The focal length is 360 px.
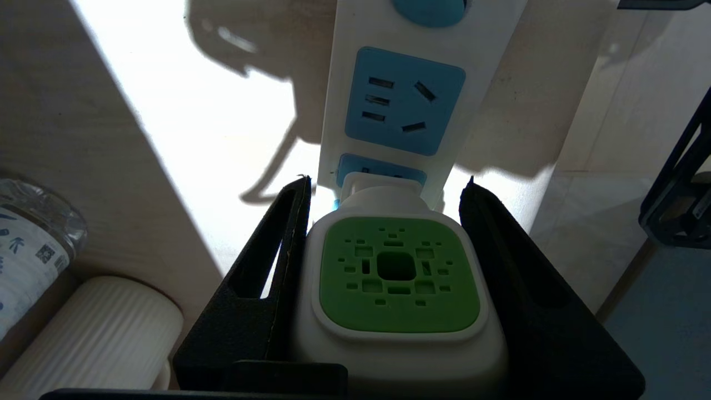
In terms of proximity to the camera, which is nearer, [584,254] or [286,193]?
[286,193]

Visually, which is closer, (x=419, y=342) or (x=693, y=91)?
(x=419, y=342)

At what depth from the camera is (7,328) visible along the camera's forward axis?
20.6cm

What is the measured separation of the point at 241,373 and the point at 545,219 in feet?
4.132

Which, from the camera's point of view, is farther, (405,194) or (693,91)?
(693,91)

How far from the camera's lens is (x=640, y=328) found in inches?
49.34

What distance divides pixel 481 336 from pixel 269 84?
0.415 ft

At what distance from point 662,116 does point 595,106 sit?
0.187m

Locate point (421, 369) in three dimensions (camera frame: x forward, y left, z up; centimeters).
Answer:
(7.3, -1.3, -3.3)

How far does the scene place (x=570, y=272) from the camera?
1.334 m

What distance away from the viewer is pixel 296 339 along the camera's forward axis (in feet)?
0.261

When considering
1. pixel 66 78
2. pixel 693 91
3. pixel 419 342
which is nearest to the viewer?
pixel 419 342

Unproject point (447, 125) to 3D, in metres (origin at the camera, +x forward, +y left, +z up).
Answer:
(0.126, -0.031, 0.028)

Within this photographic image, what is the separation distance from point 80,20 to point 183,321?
0.269m

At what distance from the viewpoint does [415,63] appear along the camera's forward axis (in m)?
0.109

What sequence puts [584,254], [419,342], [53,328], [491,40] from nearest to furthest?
[419,342] → [491,40] → [53,328] → [584,254]

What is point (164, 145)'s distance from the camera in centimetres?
18.6

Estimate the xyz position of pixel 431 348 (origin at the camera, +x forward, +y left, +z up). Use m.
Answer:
(0.075, -0.015, -0.029)

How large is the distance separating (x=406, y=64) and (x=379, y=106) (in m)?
0.018

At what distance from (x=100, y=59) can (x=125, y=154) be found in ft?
0.182

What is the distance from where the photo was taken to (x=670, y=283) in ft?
3.759

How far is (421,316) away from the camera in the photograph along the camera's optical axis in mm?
78

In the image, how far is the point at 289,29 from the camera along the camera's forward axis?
0.443 ft
